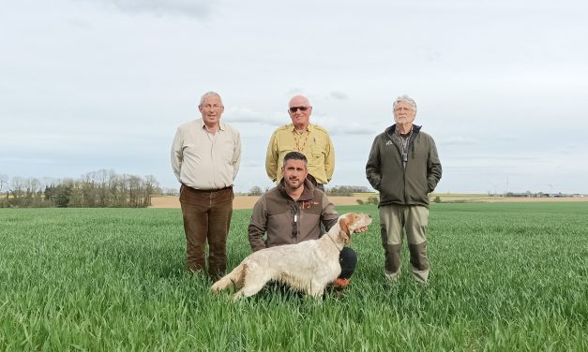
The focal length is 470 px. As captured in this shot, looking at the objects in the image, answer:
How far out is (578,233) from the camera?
19.0 m

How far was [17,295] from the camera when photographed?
488cm

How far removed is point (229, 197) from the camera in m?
6.86

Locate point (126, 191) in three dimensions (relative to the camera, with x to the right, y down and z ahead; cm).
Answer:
(-2642, 244, 7462)

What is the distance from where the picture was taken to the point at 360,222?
5.08 m

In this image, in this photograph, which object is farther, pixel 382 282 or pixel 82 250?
pixel 82 250

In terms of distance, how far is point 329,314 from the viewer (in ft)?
14.6

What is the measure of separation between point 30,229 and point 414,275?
1537 centimetres

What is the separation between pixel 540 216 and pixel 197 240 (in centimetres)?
3368

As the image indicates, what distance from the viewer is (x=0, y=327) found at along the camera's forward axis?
3857 mm

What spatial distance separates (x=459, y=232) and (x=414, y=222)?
13.2m

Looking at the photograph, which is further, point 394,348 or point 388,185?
point 388,185

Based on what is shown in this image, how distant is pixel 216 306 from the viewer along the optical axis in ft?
15.0

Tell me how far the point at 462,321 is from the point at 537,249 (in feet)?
29.7

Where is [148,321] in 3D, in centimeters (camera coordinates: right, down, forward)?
(-125, 125, 408)

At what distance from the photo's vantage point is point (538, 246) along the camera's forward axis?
12.9 meters

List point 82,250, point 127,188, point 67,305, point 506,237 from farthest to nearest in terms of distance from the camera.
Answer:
point 127,188, point 506,237, point 82,250, point 67,305

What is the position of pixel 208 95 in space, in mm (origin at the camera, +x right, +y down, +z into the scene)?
(-1147, -1090, 6371)

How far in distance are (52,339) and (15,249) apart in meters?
7.81

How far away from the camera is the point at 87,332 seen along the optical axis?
380 centimetres

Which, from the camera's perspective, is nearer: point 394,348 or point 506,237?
point 394,348

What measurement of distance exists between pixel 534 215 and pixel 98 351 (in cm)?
3801

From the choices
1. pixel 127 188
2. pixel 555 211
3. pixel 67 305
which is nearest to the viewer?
pixel 67 305
